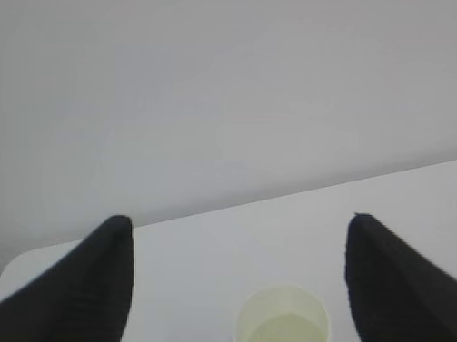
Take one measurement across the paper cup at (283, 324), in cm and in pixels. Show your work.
Physical span ~ 6.4 cm
Edges: (235, 324), (328, 324)
Span in pixels = 328 - 235 = 93 px
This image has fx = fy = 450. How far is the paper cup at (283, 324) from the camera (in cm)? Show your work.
Distance = focal length * physical span / span in pixels = 450 * 6.4 / 93 = 31.0 cm
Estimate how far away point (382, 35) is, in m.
0.479
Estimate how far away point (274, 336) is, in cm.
34.2
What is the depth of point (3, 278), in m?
0.538
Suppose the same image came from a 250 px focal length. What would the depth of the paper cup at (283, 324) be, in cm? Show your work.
Distance = focal length * physical span / span in pixels = 250 * 6.4 / 93 = 17.2 cm
